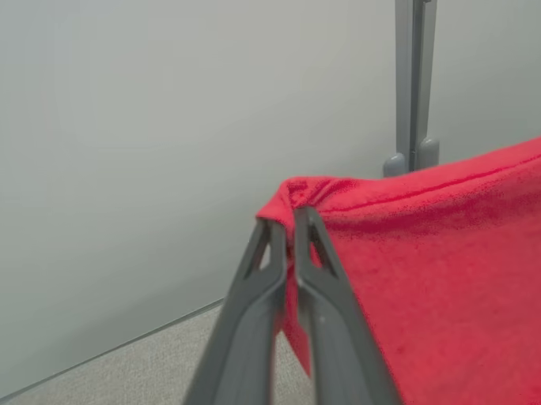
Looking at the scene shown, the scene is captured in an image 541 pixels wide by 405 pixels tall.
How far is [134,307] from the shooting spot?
663 millimetres

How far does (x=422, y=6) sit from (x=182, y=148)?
0.372 metres

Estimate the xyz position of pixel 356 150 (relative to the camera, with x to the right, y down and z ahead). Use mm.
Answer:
(135, -80, 600)

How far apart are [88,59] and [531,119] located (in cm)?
74.5

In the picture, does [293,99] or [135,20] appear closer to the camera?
[135,20]

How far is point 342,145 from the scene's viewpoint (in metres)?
0.584

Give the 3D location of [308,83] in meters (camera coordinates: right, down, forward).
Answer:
(0.050, -0.156, 0.498)

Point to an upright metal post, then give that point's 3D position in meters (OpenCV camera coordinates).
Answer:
(416, 7), at (0.196, -0.261, 0.487)

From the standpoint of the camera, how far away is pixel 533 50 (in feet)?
1.920

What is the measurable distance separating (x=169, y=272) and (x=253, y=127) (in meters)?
0.278

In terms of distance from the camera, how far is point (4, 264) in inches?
20.99

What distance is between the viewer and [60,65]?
1.304ft

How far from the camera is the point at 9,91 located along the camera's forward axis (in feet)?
1.309

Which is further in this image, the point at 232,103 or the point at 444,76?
the point at 444,76

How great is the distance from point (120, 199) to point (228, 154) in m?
0.150

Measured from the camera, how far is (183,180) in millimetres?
536

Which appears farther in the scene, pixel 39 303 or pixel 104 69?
pixel 39 303

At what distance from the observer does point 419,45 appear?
525mm
